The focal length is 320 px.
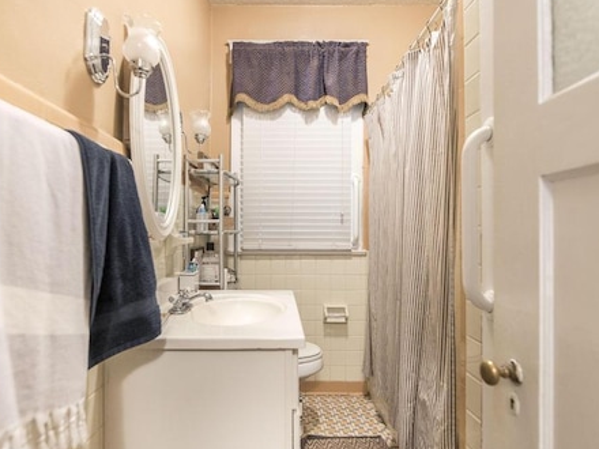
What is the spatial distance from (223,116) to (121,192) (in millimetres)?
1776

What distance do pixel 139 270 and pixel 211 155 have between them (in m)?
1.64

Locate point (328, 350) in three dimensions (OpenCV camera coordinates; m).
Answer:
(0.20, 0.88, 2.19)

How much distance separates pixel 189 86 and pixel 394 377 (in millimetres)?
1859

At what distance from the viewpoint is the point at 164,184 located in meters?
1.14

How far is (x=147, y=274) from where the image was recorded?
27.1 inches

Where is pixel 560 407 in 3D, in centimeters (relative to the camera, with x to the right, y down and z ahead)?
(39, 27, 48)

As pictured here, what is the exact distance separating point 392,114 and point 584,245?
4.55ft

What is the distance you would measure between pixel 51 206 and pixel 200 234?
1418 millimetres

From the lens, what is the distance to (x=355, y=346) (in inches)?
86.6

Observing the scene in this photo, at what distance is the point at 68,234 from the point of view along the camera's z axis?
0.49 metres

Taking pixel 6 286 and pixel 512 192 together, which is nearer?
pixel 6 286

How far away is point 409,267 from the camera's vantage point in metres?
1.42

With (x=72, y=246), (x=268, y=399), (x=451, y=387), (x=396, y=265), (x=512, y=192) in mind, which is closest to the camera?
(x=72, y=246)

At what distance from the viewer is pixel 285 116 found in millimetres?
2232

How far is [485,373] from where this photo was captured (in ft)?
1.91

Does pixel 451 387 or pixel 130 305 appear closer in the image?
pixel 130 305

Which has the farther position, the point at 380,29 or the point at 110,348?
the point at 380,29

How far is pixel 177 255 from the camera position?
1486 millimetres

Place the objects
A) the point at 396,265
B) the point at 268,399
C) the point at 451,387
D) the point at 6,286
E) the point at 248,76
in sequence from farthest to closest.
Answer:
the point at 248,76 > the point at 396,265 > the point at 451,387 > the point at 268,399 > the point at 6,286

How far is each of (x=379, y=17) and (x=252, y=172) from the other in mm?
1410

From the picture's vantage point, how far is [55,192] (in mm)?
472

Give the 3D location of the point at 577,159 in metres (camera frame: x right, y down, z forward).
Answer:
(0.38, -0.09, 0.46)
